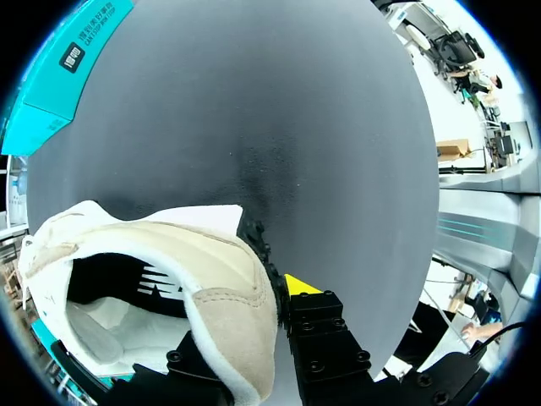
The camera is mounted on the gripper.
From the viewpoint of this photo, the point at column 376, row 234 is 20.6 centimeters away.
Of the point at column 335, row 244 and the point at column 203, row 237, the one nearer the lens is the point at column 203, row 237.
distance from the point at column 229, row 87 to the point at column 191, row 164 is roughly 9.7 centimeters
The distance from the camera to the point at column 375, row 101 comes out to 18.9 centimeters.
The range from the camera to the point at column 191, row 164 is 16.9 centimeters.
From the lens, the point at column 174, row 145 is about 16.4 centimeters away.
The point at column 229, row 87 lies at roughly 16.5 centimeters from the camera.
